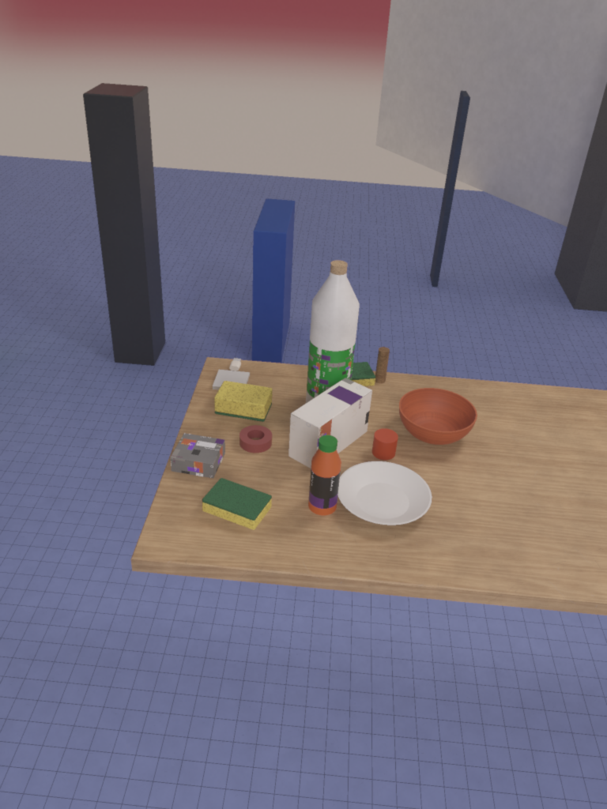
* **the surface at (398, 307) to the cylinder at (382, 364) straight line:** 2.30 m
* **the surface at (250, 212) z-depth:** 4.82 m
* **the cylinder at (382, 364) depth estimate:** 1.48 m
* **depth to the surface at (323, 430):** 1.22 m
* **the box at (197, 455) / the surface at (323, 430) distance:** 0.22 m
